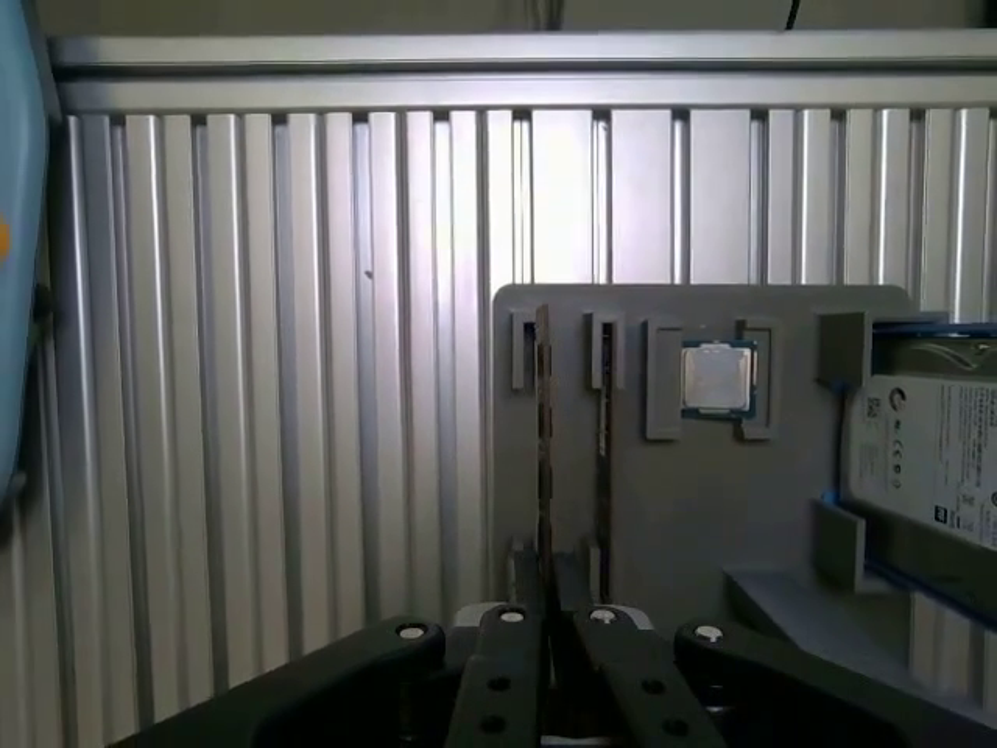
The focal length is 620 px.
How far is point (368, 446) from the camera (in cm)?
30.9
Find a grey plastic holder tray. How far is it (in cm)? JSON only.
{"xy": [714, 497], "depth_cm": 30.6}
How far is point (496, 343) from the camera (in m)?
0.300
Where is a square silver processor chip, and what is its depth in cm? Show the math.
Position in the image: (718, 370)
Edges: (683, 378), (753, 378)
Size in the image = 753 - 683 = 70 px
Physical size ~ 3.2 cm
Depth = focal length * physical size / size in the image = 620 * 3.2 / 70 = 28.3 cm
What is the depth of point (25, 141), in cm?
26.1
